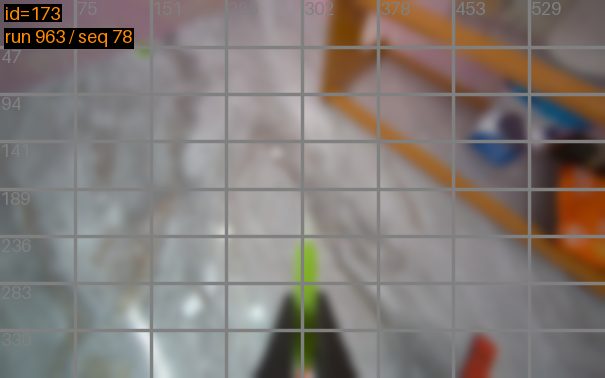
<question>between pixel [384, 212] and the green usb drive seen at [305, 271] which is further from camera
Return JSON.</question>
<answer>{"answer": "pixel [384, 212]"}</answer>
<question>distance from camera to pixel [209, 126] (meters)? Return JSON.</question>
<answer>{"answer_m": 0.338}</answer>
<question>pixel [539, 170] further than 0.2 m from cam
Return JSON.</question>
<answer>{"answer": true}</answer>
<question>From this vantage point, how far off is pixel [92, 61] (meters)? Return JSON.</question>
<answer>{"answer_m": 0.442}</answer>
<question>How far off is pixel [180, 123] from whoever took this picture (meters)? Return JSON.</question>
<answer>{"answer_m": 0.337}</answer>
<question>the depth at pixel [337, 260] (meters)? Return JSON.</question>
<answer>{"answer_m": 0.253}</answer>
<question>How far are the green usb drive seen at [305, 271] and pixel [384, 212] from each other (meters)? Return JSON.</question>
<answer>{"answer_m": 0.228}</answer>
